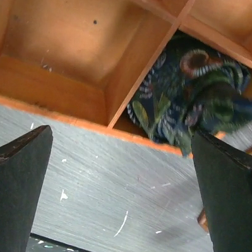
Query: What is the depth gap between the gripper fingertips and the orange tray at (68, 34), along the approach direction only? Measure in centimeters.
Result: 6.4 centimetres
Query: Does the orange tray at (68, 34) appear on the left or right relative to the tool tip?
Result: left
